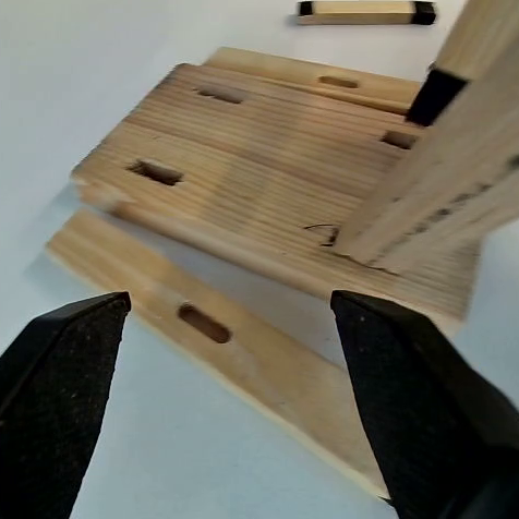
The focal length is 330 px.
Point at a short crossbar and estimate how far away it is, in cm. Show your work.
Pixel: (366, 12)
Edges: (297, 12), (435, 12)
Size in pixels = 435 - 297 = 138 px
Real size ≈ 12.5 cm
Distance from the camera = focal length × real size / size in pixels = 330 × 12.5 / 138 = 29.9 cm
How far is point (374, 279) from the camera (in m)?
0.152
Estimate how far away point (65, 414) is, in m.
0.066
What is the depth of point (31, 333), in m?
0.067
